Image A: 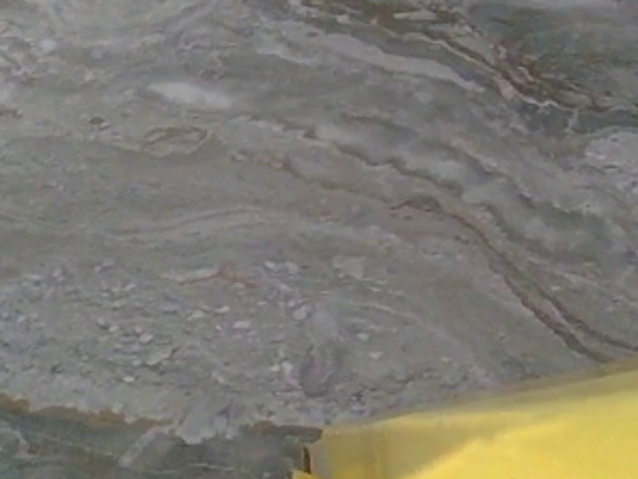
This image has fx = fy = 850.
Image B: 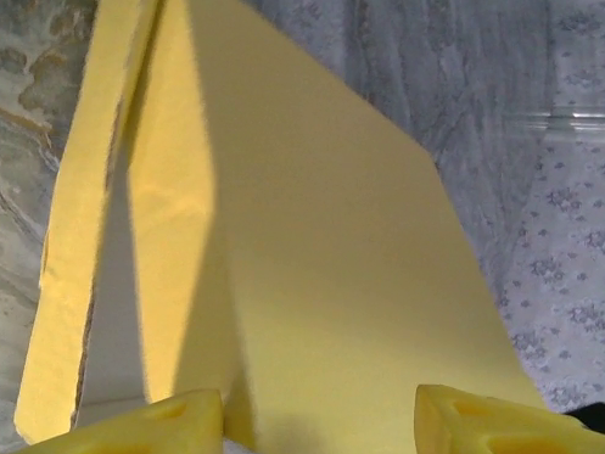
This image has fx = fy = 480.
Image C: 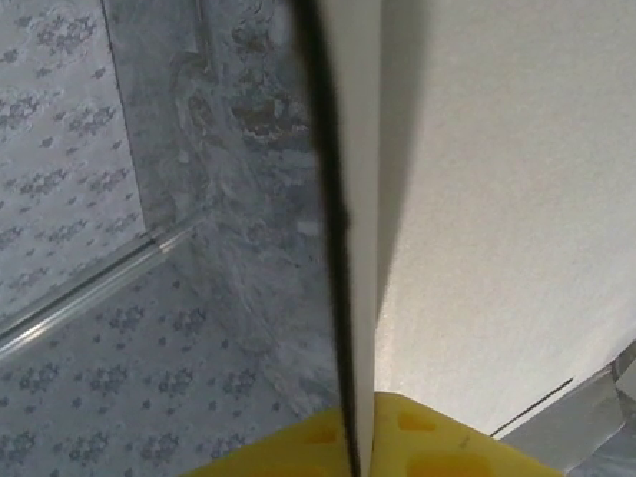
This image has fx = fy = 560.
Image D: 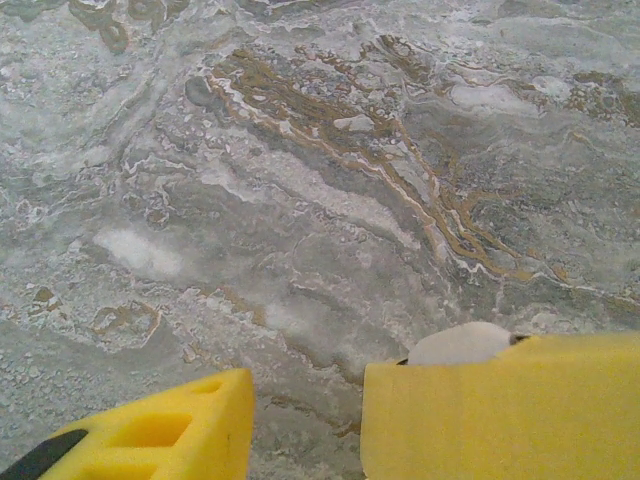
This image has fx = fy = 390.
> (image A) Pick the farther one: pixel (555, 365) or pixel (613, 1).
pixel (613, 1)
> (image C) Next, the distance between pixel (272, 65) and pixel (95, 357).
613 mm
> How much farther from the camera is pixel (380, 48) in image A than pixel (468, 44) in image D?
140 mm
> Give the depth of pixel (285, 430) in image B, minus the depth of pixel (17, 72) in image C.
-363 mm
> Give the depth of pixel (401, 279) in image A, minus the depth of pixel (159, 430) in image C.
-535 mm
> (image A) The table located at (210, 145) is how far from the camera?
281 mm
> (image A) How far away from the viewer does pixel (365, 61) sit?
314 mm
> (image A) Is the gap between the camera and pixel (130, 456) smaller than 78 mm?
no
